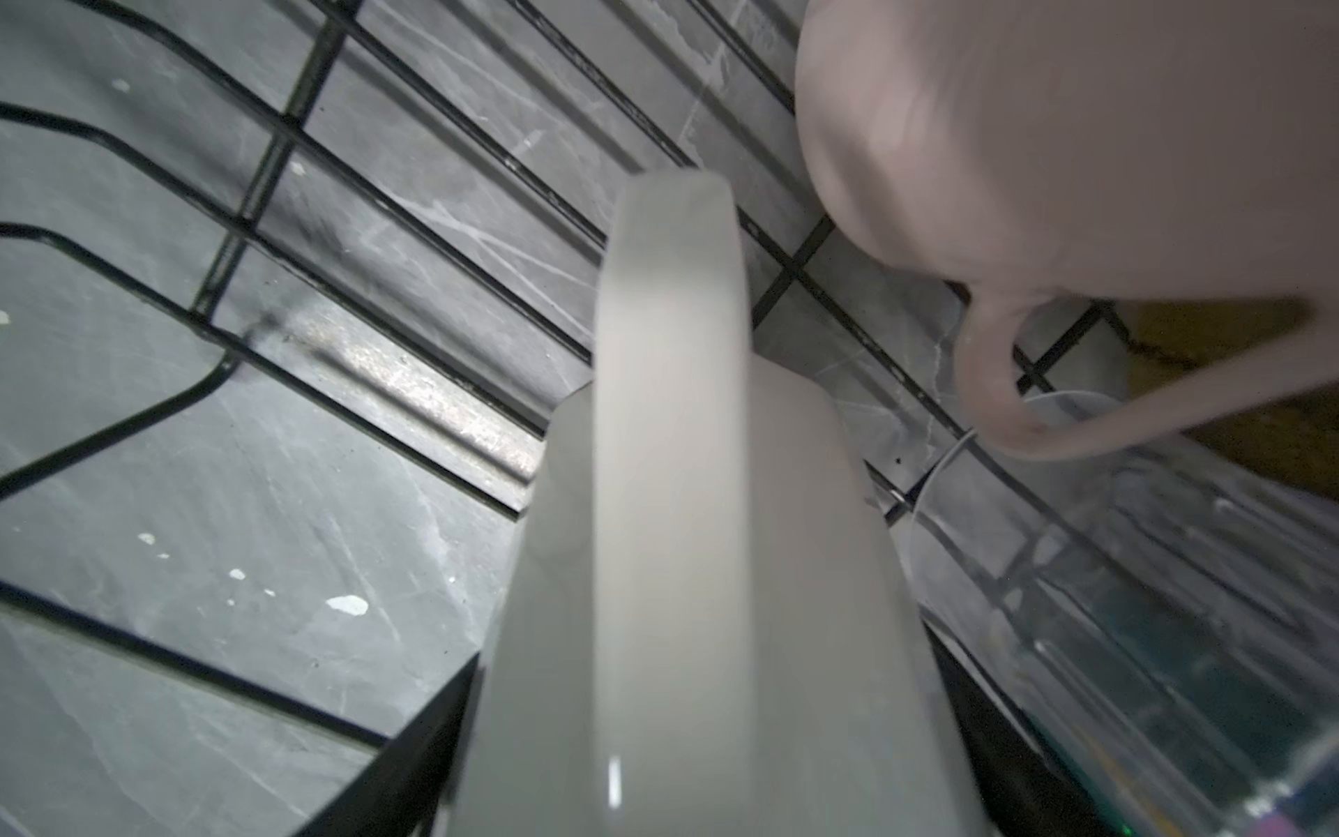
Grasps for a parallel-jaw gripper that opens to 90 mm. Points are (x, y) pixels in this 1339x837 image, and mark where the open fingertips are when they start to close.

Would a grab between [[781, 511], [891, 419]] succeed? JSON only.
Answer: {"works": false, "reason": "misses"}

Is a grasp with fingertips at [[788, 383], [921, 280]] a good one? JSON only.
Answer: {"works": true}

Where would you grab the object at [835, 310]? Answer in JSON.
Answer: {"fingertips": [[815, 355], [886, 300]]}

